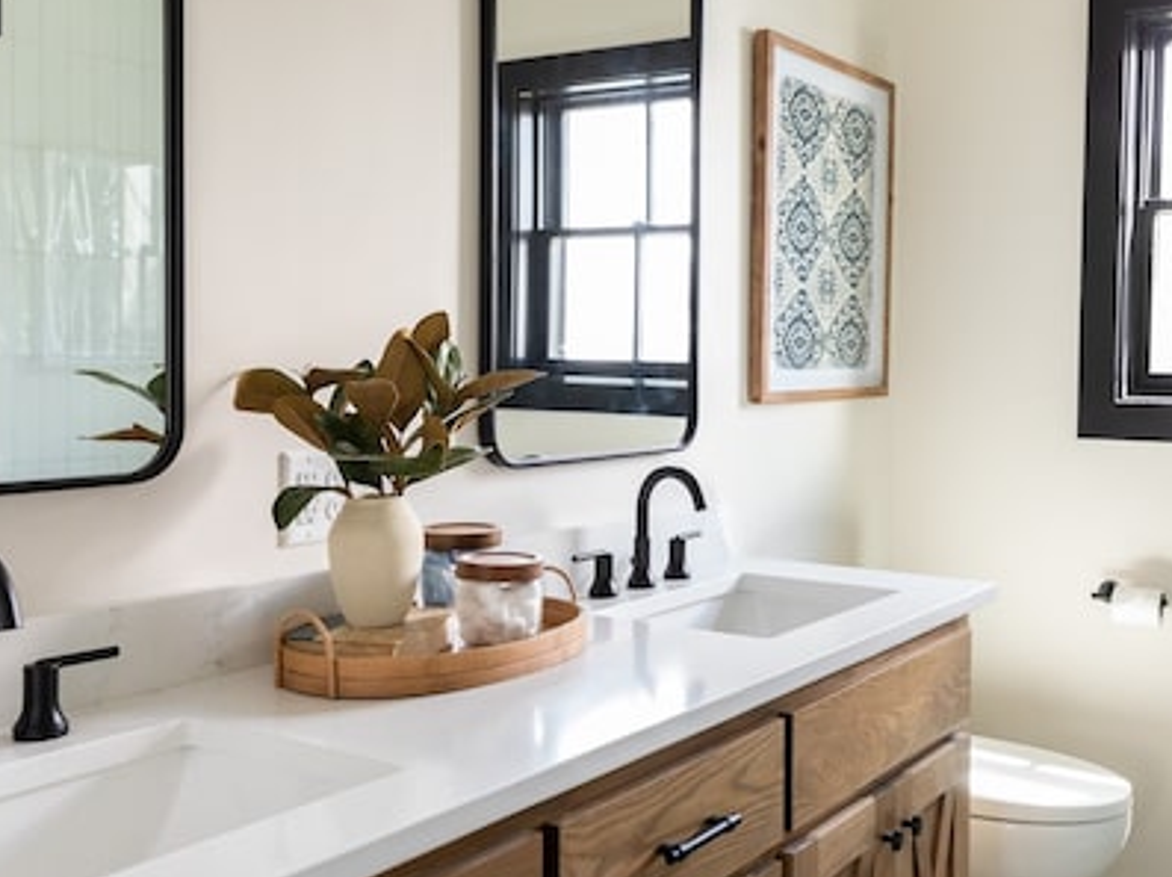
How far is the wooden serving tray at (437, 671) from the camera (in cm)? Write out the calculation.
Edges: (276, 665), (588, 639)
Actual size ≈ 35.6 cm
Size in the image = sqrt((588 - 276)^2 + (665 - 639)^2) = 313 px
Focal length ≈ 1290 px
Depth = focal length * actual size / size in the image = 1290 * 35.6 / 313 = 146.7 cm
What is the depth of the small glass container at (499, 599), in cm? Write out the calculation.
Edges: (499, 550), (499, 645)
Actual size ≈ 11.3 cm
Size in the image = 645 - 550 = 95 px
Depth = focal length * actual size / size in the image = 1290 * 11.3 / 95 = 153.4 cm
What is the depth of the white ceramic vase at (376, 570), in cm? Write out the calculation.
Edges: (375, 495), (375, 628)
Actual size ≈ 15.8 cm
Size in the image = 628 - 495 = 133 px
Depth = focal length * actual size / size in the image = 1290 * 15.8 / 133 = 153.2 cm
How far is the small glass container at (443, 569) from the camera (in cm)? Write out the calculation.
Edges: (449, 522), (449, 607)
Actual size ≈ 11.1 cm
Size in the image = 607 - 522 = 85 px
Depth = focal length * actual size / size in the image = 1290 * 11.1 / 85 = 168.5 cm
